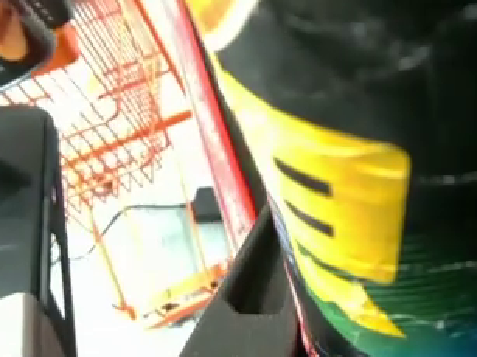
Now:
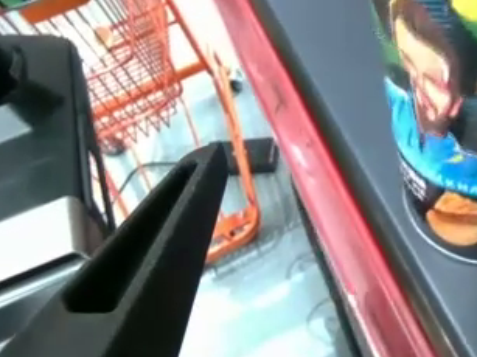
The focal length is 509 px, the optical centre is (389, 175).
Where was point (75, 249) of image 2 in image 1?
[23, 355]
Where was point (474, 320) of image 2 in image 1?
out of view
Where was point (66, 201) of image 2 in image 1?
[20, 298]
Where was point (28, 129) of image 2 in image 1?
out of view
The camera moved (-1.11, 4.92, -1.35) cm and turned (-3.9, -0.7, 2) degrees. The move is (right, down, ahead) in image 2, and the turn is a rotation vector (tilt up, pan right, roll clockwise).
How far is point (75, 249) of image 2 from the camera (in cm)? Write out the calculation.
Match in image 1: (23, 355)
Lens distortion: small
Corrected for the turn = (23, 355) rotated by (3.9, 0.7, -2) degrees = (46, 328)
Disparity in y = 328 - 249 = 79 px
Pixels from centre = 328 - 175 = 153 px
Depth = (focal length · move down - pixels from centre · move ahead) / disparity = (509 · 4.92 - 153 · (-1.35)) / 79 = (2504.28 - (-206.55)) / 79 = 2710.83 / 79 = 34.3 cm
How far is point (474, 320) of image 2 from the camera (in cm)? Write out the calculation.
Match in image 1: out of view, so can't triangulate
Depth by eye ≈ 18.5 cm
